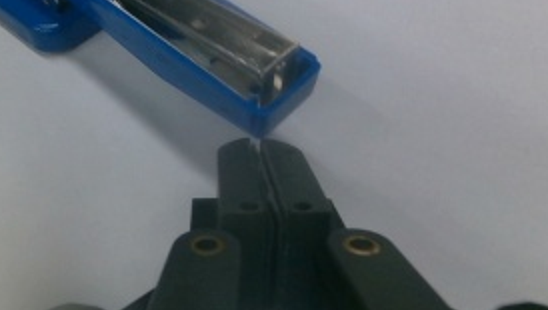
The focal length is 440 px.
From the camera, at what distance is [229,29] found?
11.1cm

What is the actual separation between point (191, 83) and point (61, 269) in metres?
0.061

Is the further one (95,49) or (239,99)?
(95,49)

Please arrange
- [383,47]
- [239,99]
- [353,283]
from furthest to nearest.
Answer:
[383,47] → [239,99] → [353,283]

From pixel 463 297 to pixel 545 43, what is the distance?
10.9 cm

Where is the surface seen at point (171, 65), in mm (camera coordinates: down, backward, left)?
(-24, -114, 28)

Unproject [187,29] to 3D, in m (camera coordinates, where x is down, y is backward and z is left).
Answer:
(-0.033, -0.112, 0.023)

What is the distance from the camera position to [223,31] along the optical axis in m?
0.111

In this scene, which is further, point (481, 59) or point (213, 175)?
point (481, 59)

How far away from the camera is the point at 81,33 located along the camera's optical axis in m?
0.146

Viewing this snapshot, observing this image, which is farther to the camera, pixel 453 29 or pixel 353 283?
pixel 453 29

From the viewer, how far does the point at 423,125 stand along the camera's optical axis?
0.490 feet

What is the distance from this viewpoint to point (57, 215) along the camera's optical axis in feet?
0.384

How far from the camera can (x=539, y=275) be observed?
129 mm

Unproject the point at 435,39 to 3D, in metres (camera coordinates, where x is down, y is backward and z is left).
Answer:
(-0.043, -0.170, -0.059)

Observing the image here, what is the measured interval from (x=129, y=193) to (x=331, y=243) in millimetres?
73

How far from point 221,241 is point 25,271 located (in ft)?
0.236

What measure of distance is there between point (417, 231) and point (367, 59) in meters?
0.065

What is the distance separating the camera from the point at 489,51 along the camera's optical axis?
0.558 feet

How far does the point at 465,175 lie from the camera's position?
0.142 metres

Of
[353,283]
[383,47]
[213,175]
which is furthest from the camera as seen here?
[383,47]

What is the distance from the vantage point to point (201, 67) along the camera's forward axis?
0.110 meters

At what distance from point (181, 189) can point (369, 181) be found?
57 millimetres
